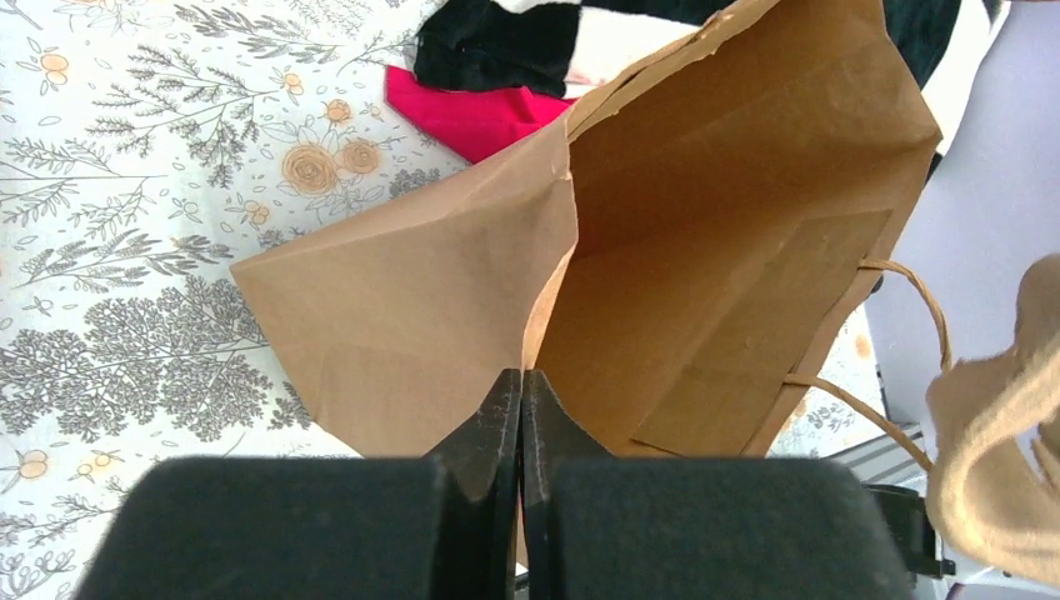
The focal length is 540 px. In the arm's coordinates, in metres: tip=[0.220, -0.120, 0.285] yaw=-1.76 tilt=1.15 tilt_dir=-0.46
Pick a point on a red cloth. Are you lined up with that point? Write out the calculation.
Red cloth: at (476, 121)
Where the gripper would land if lowered straight down: (470, 380)
Offset right in the image ≈ 0.101 m
Offset up in the image ≈ 0.238 m
Image right, in the arm's axes = (cos(yaw), sin(yaw)) = (cos(-1.76), sin(-1.76)) = (-0.188, -0.982)
Image up, in the arm's axes = (-sin(yaw), cos(yaw)) = (0.982, -0.188)
Move = offset right · image right + offset up · image up = 0.101 · (-0.188, -0.982) + 0.238 · (0.982, -0.188) = (0.215, -0.144) m
Goal = tip + move = (0.220, -0.120) + (0.215, -0.144) = (0.435, -0.264) m
Length of the move = √(0.215² + (-0.144)²) = 0.259 m
Lined up (within 0.02 m)? 0.259 ≥ 0.02, so no
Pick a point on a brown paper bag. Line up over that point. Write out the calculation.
Brown paper bag: at (734, 165)
Where the gripper would land if lowered straight down: (470, 380)
Offset right in the image ≈ 0.162 m
Offset up in the image ≈ 0.125 m
Image right, in the arm's axes = (cos(yaw), sin(yaw)) = (cos(-1.76), sin(-1.76)) = (-0.188, -0.982)
Image up, in the arm's axes = (-sin(yaw), cos(yaw)) = (0.982, -0.188)
Move = offset right · image right + offset up · image up = 0.162 · (-0.188, -0.982) + 0.125 · (0.982, -0.188) = (0.092, -0.183) m
Goal = tip + move = (0.220, -0.120) + (0.092, -0.183) = (0.312, -0.303) m
Length of the move = √(0.092² + (-0.183)²) = 0.205 m
Already lined up (within 0.02 m)? 0.205 ≥ 0.02, so no
